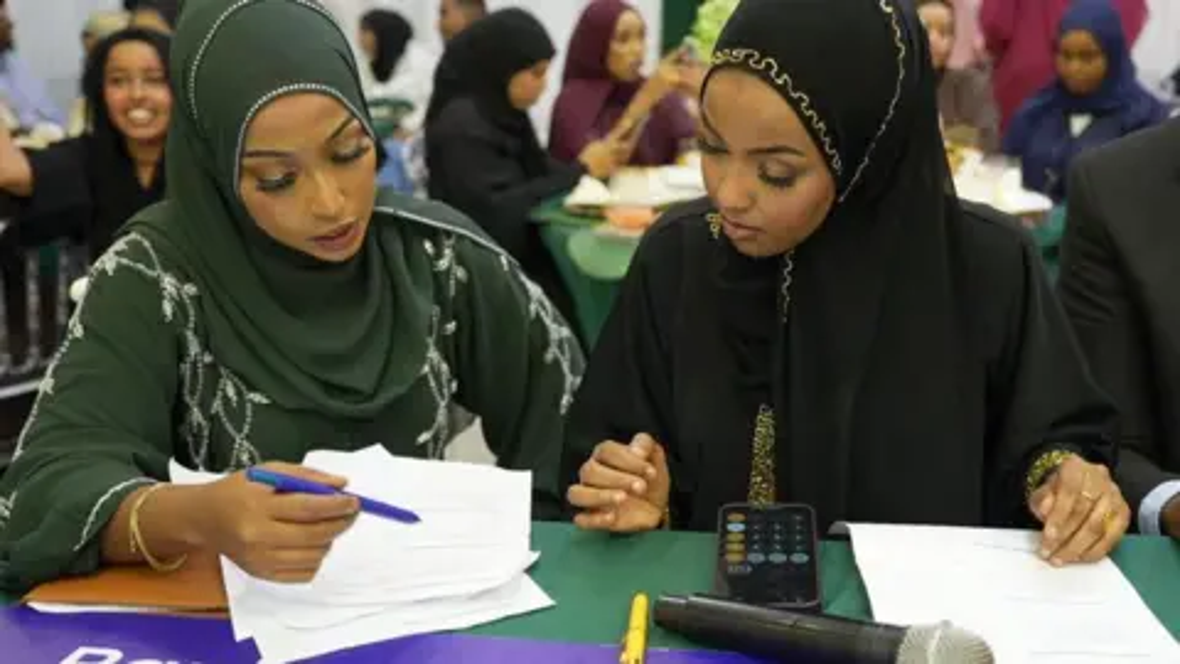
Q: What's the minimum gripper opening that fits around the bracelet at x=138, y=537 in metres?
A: Probably around 0.06 m.
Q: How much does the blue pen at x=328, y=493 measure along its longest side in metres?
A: 0.14 m.
